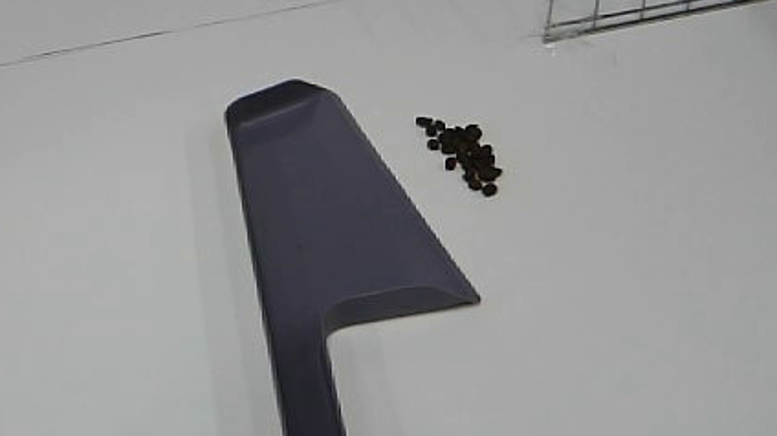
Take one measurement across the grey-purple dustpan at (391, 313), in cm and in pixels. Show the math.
Actual size ≈ 11.9 cm
Opposite edges: (266, 336), (478, 298)
Apparent size = √((478 − 266)² + (336 − 298)²) = 215 px
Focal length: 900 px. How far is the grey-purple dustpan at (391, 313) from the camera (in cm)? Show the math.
Depth = focal length × actual size / apparent size = 900 × 11.9 / 215 = 49.8 cm
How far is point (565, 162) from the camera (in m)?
0.566
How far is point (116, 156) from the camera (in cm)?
60.4
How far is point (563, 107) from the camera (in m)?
0.603
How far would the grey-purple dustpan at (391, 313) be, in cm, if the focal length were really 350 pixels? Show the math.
Depth = focal length × actual size / apparent size = 350 × 11.9 / 215 = 19.4 cm
